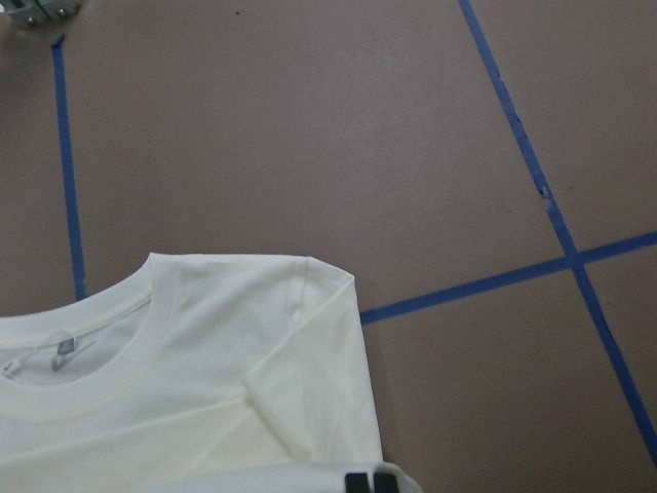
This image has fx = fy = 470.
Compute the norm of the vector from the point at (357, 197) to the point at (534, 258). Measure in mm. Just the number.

150

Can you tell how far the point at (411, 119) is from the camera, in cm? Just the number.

42.2

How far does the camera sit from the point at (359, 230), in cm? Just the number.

39.7

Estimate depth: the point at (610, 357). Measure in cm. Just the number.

35.1

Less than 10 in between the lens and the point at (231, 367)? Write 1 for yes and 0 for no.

0

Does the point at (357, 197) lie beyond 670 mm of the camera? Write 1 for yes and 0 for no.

0

